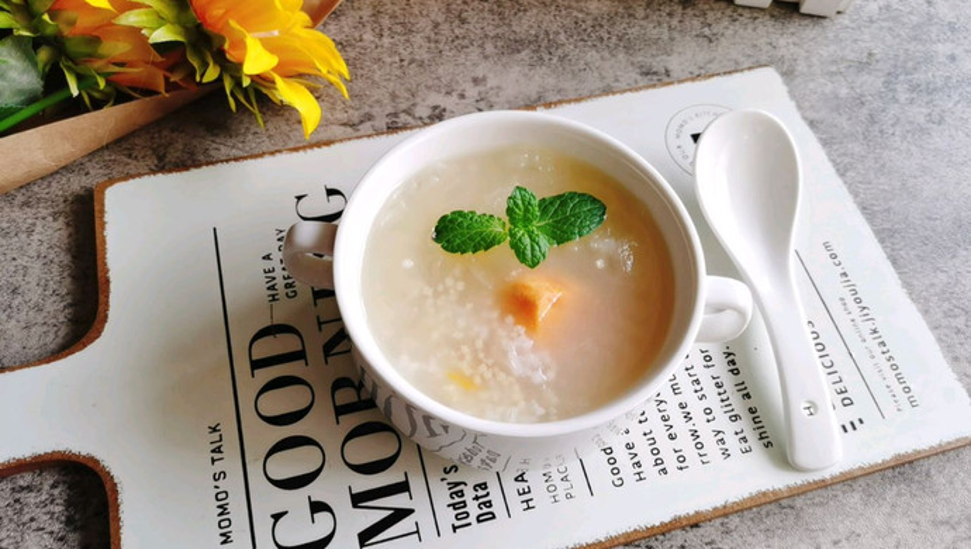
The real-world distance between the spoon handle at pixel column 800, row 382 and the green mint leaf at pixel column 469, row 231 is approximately 5 inches.
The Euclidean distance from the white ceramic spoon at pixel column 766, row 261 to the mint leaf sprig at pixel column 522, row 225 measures 4 inches.
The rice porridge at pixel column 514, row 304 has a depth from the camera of 17 inches.
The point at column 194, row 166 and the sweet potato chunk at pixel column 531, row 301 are 6 inches apart.
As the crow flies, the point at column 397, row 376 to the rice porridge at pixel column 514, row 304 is 2 inches.
